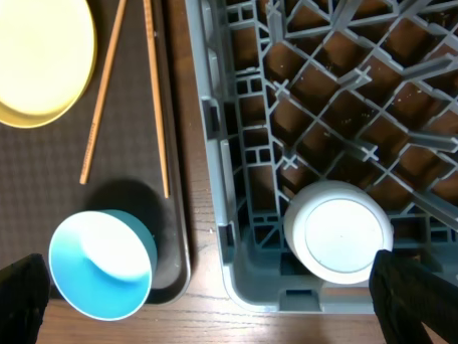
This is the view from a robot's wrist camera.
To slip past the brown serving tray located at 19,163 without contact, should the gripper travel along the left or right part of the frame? Right
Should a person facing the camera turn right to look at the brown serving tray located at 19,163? Yes
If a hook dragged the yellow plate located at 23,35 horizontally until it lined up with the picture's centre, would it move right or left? Right
